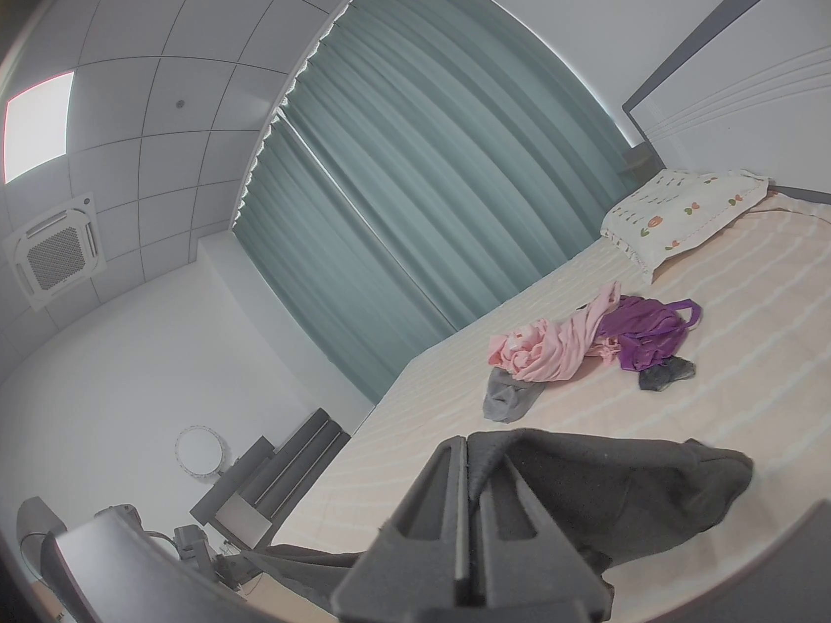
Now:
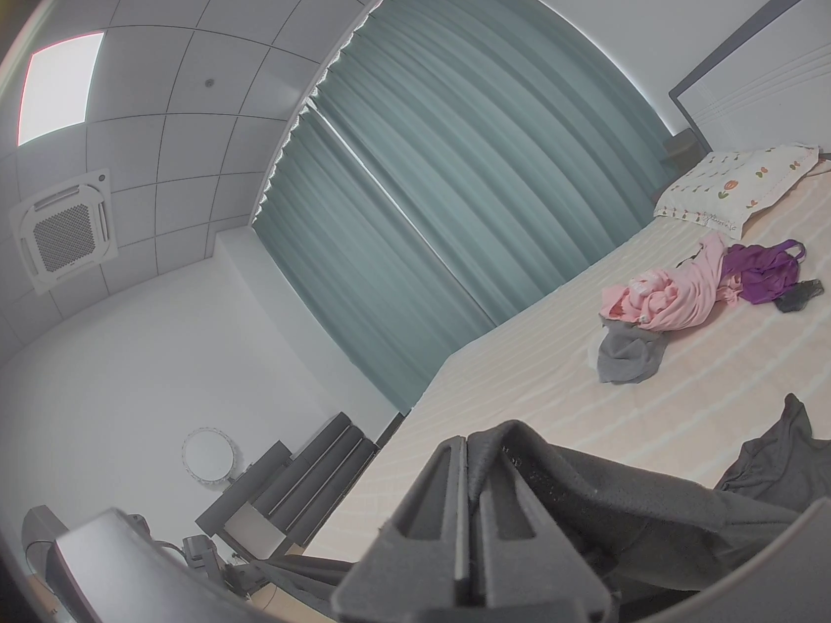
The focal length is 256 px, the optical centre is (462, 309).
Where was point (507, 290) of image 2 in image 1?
[465, 297]
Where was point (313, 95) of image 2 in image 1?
[283, 105]
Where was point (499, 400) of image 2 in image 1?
[425, 414]
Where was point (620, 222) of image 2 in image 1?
[574, 235]
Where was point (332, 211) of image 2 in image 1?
[304, 219]
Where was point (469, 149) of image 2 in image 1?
[426, 163]
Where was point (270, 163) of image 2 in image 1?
[246, 171]
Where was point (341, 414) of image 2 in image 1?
[320, 410]
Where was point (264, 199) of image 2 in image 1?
[242, 205]
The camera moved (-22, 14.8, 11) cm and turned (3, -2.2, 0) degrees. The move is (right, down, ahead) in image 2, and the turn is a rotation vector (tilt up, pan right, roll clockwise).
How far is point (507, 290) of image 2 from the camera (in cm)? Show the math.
Same point in image 1: (465, 297)
Lens distortion: small
With the camera's turn undone = (465, 297) rotated by (-3, 2.2, 0) degrees = (475, 310)
Disparity in x = 475 − 507 = -32 px
Pixels from centre = 475 − 462 = 13 px
Depth = (focal length × move right − pixels from centre × move ahead) ÷ disparity = (256 × (-22) − 13 × 11) ÷ (-32) = (-5632 − 143) ÷ (-32) = -5775 ÷ (-32) = 180.5 cm
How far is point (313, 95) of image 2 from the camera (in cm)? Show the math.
Same point in image 1: (283, 105)
Lens distortion: too large to triangulate
Depth by eye ≈ 162.0 cm
